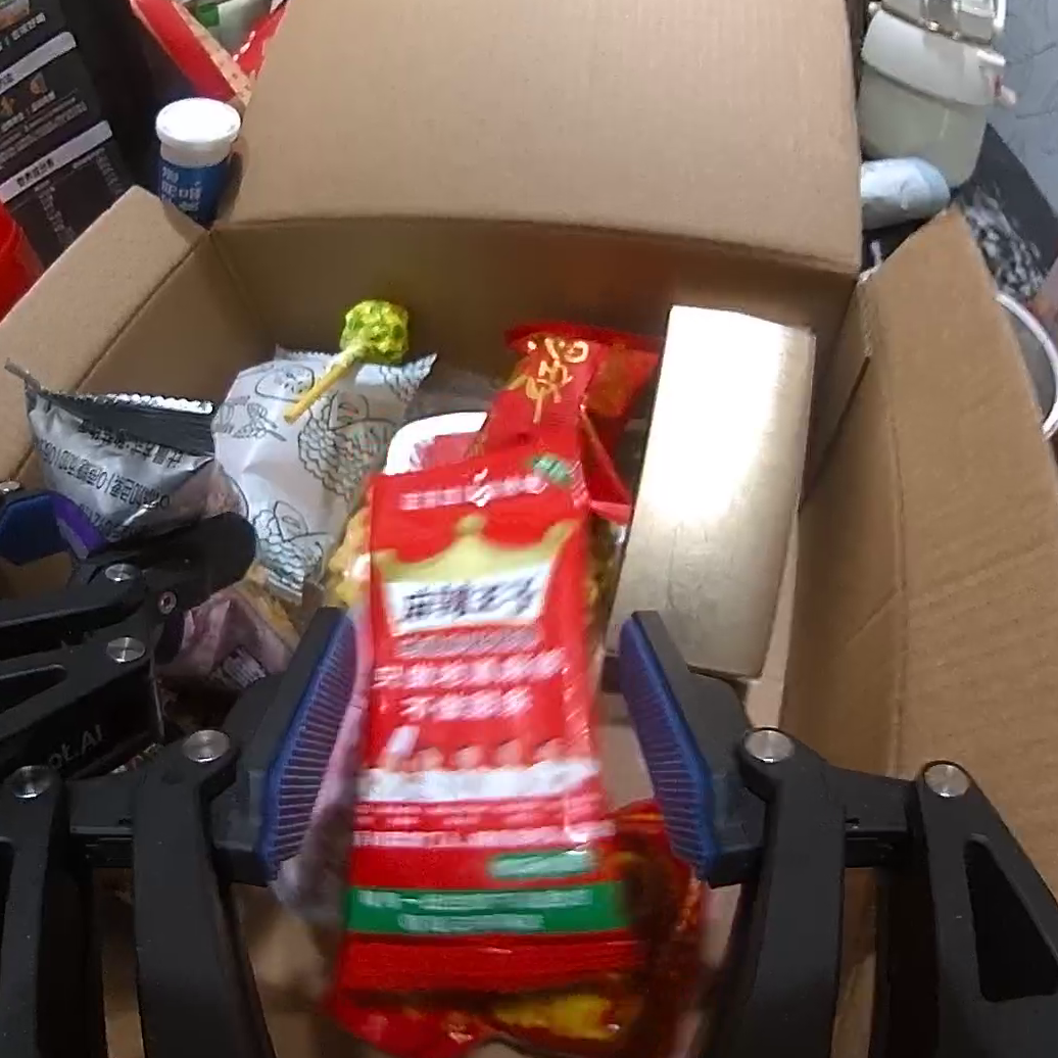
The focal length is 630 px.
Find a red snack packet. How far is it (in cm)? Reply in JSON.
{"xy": [577, 378], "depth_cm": 17.8}
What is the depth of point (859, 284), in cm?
15.5
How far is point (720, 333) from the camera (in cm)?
16.8
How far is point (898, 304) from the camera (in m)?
0.13
